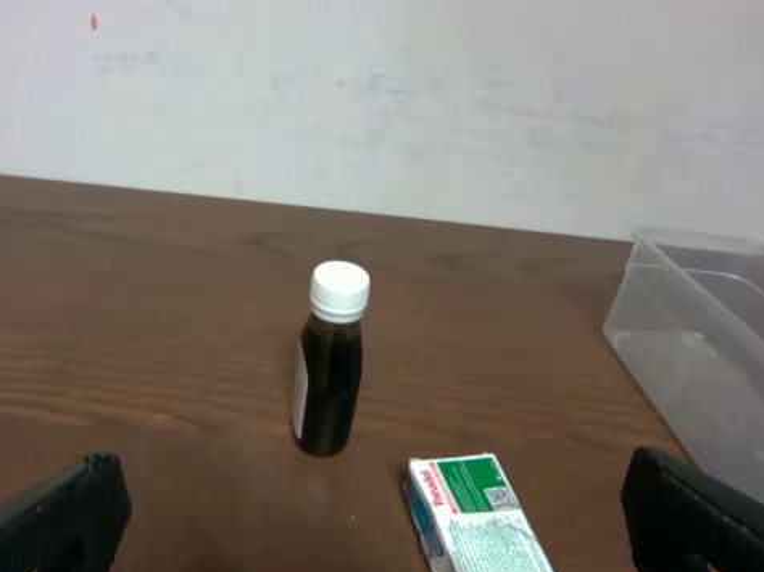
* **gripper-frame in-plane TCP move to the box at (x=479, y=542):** 5.5 centimetres to the right, 13.8 centimetres down
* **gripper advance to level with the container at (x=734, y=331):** 20.3 centimetres
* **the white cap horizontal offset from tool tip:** 1.1 centimetres to the left
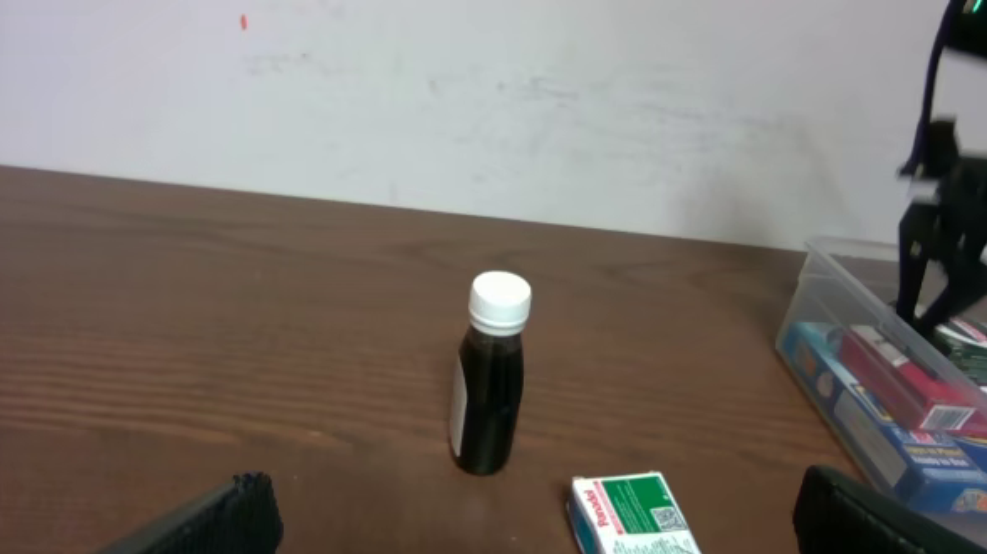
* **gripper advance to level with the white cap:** 16.2 centimetres
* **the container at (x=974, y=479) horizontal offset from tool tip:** 26.4 centimetres to the right
